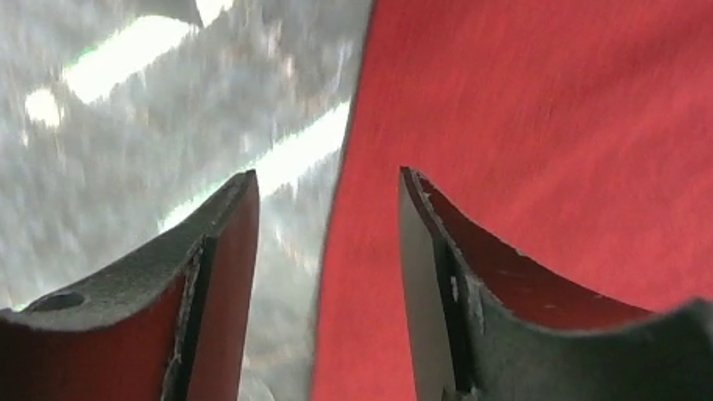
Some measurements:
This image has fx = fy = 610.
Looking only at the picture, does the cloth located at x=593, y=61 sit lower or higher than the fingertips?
Higher.
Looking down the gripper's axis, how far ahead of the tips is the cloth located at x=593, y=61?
3.6 inches.
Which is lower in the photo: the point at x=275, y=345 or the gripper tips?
The point at x=275, y=345.
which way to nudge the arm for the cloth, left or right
Right.
